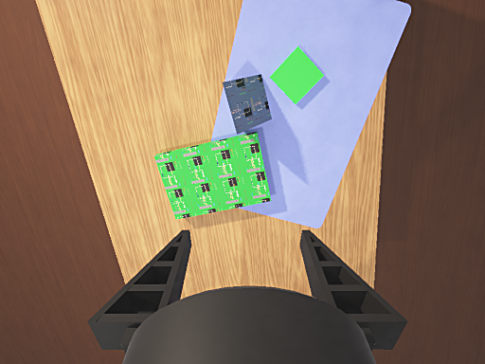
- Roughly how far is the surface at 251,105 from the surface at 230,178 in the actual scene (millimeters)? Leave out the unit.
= 153
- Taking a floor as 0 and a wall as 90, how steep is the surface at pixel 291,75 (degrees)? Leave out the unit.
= 0
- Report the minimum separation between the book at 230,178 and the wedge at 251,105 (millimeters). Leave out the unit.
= 14
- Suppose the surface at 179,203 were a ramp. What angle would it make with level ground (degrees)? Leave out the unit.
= 0
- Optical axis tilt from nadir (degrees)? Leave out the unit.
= 19
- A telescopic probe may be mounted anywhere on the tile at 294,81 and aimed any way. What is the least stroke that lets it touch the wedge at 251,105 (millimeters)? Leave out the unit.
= 13
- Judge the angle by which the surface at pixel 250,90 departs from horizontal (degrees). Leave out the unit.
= 52
